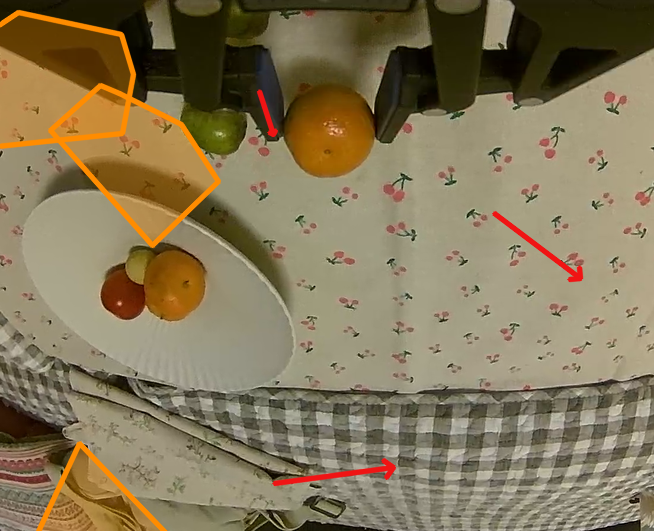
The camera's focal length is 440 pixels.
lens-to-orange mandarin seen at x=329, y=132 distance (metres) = 0.14
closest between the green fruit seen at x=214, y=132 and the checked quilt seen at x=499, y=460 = green fruit
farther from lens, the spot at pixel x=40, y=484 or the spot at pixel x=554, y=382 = spot at pixel x=40, y=484
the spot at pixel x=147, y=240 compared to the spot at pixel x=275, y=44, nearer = spot at pixel x=275, y=44
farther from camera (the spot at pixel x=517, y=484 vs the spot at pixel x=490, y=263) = spot at pixel x=517, y=484
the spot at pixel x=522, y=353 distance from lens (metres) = 0.32
